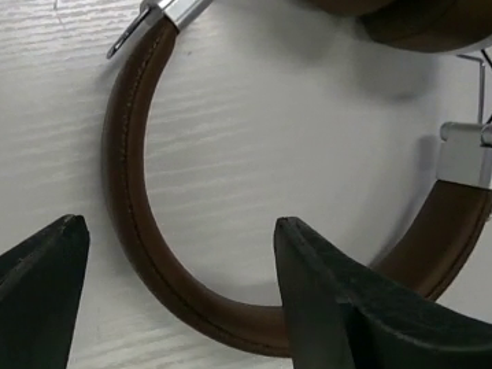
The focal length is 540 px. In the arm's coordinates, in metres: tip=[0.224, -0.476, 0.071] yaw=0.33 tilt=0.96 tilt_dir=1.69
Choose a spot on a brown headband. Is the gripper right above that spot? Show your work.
Brown headband: pixel (122, 189)
Where the gripper would land: (151, 218)
Gap right in the picture ≈ -0.009 m
Gap up in the picture ≈ 0.011 m
Picture right, in the arm's axes = (cos(yaw), sin(yaw)) = (cos(0.33), sin(0.33)) = (0.946, 0.324)
Picture up, in the arm's axes = (-sin(yaw), cos(yaw)) = (-0.324, 0.946)
Move = gap right × picture right + gap up × picture up = -0.009 × (0.946, 0.324) + 0.011 × (-0.324, 0.946) = (-0.012, 0.007) m
Goal = tip + move = (0.224, -0.476) + (-0.012, 0.007) = (0.212, -0.469) m
Distance to move = √((-0.012)² + 0.007²) = 0.014 m
Lined up (within 0.02 m)? 0.014 < 0.02, so yes
